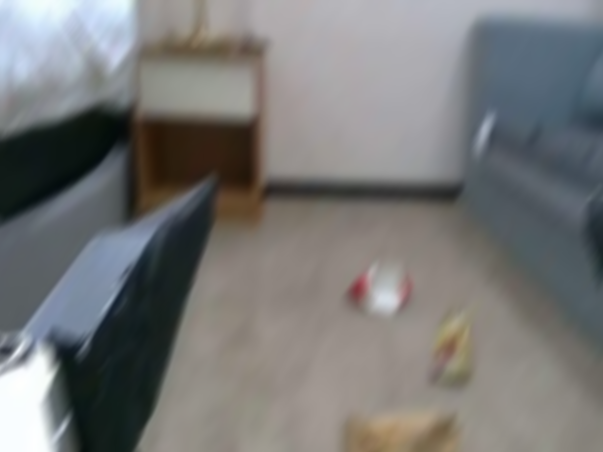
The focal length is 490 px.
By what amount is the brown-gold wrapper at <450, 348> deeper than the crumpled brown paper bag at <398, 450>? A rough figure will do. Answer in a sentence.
The camera's distance to the brown-gold wrapper at <450, 348> is greater than its distance to the crumpled brown paper bag at <398, 450> by 1 ft.

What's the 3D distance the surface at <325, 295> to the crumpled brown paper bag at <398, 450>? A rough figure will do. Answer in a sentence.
A straight line from the surface at <325, 295> to the crumpled brown paper bag at <398, 450> would be 2 ft long.

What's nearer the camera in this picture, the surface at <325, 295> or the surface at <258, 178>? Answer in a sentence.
In the depth comparison of the surface at <325, 295> and the surface at <258, 178>, the closer one is the surface at <325, 295>.

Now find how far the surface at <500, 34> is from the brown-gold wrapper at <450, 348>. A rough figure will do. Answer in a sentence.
Going straight from the brown-gold wrapper at <450, 348> to the surface at <500, 34> covers 4 ft.

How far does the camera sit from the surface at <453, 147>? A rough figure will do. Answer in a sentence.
The camera sees the surface at <453, 147> at a depth of 6 ft.

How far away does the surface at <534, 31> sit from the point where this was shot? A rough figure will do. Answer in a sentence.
The estimated depth of the surface at <534, 31> from the camera is 6 ft.

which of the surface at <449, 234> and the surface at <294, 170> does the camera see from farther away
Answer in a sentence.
Of the two, the surface at <449, 234> and the surface at <294, 170>, the farther is the surface at <294, 170>.

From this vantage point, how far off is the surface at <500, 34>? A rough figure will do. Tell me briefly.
The depth of the surface at <500, 34> is 6 ft.

